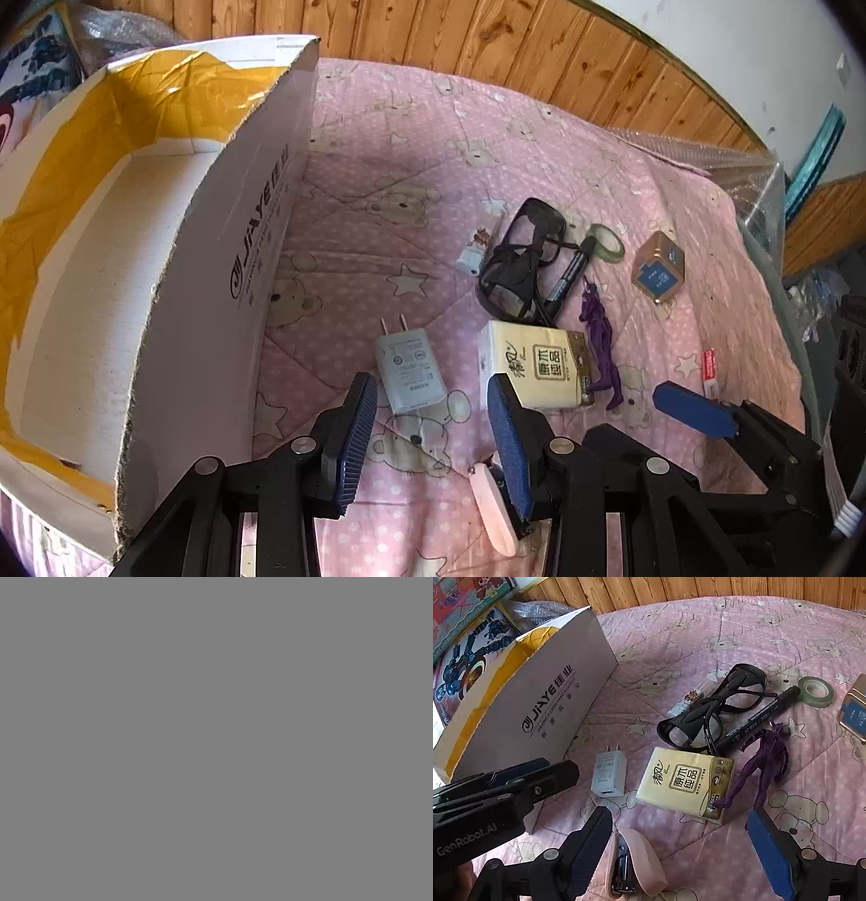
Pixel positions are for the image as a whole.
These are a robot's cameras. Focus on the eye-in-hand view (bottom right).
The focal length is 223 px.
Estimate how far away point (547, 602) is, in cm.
55.2
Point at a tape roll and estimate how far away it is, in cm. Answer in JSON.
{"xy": [816, 692], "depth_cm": 22.6}
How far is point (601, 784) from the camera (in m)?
0.204
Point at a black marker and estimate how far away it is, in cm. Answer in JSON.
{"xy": [756, 719], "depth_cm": 21.4}
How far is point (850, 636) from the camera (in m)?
0.288
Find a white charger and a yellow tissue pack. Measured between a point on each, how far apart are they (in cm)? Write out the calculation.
White charger: pixel (608, 773), depth ~ 20.8 cm
Yellow tissue pack: pixel (685, 782), depth ~ 18.0 cm
Difference across the image ~ 7.4 cm
Depth difference = 20.8 - 18.0 = 2.8 cm
Straight-line distance = sqrt(difference across the image**2 + depth difference**2) = sqrt(7.4**2 + 2.8**2) = 7.9 cm
